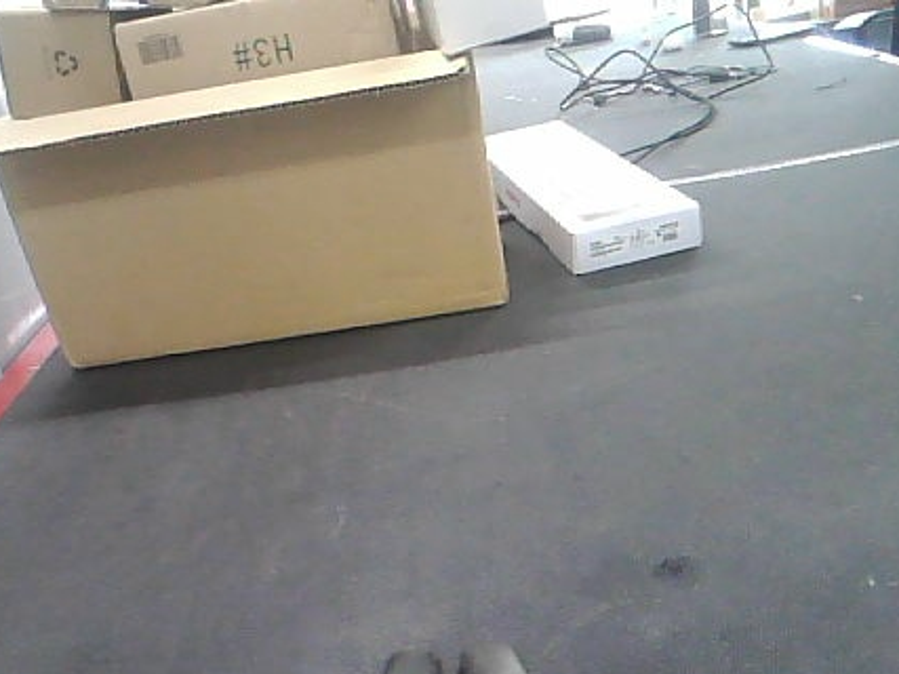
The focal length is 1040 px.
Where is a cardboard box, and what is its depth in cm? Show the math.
Location: (314, 201)
Endpoints: (25, 246), (487, 175)
Apparent size = sqrt((487 - 25)^2 + (246 - 175)^2) = 467 px
Actual size ≈ 43.7 cm
Depth = focal length * actual size / apparent size = 1040 * 43.7 / 467 = 97.3 cm
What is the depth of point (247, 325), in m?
1.03
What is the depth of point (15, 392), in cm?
105.7
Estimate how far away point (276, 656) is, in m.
0.58
